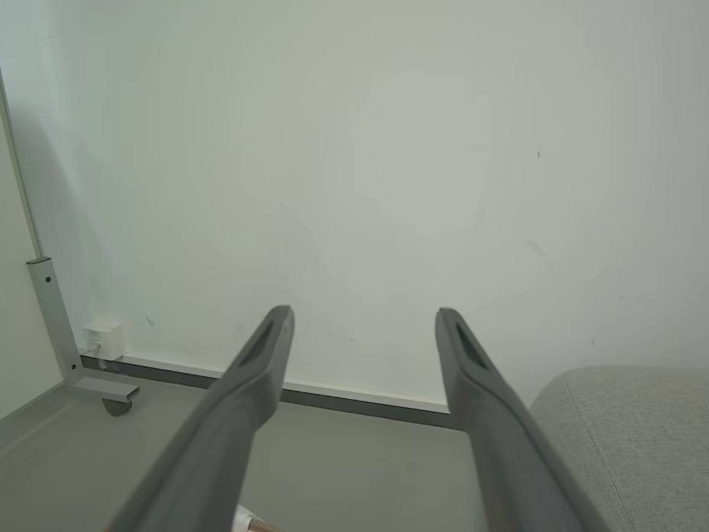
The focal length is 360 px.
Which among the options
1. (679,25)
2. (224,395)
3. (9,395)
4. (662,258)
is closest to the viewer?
(224,395)

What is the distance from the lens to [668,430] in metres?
0.32

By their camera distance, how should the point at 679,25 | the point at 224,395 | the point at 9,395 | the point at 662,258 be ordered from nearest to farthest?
the point at 224,395, the point at 679,25, the point at 662,258, the point at 9,395

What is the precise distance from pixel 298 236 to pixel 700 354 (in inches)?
32.57

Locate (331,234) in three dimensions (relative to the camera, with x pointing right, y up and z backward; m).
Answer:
(-0.047, 0.065, -0.757)

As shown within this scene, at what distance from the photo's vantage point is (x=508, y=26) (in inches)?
22.70

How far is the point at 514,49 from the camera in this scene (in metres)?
0.58

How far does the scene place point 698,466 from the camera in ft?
0.90

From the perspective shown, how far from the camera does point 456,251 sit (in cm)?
69.8

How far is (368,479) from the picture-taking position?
68.0cm

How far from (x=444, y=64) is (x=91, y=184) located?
0.83 m

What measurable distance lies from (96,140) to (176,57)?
0.933 ft

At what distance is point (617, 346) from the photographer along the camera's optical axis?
668 millimetres

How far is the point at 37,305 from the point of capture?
2.651 ft

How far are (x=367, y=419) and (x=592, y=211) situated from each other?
0.65 meters

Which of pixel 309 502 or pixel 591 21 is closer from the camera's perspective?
pixel 591 21

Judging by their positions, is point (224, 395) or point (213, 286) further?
point (213, 286)

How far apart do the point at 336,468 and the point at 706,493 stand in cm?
60.4

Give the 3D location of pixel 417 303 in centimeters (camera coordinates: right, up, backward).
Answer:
(13.2, -7.8, -75.1)

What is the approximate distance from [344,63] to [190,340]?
2.433 feet

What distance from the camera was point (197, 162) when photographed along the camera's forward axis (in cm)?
78.9

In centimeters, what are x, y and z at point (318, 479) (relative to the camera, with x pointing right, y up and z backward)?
(-7.2, -42.0, -68.0)

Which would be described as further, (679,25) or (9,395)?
(9,395)
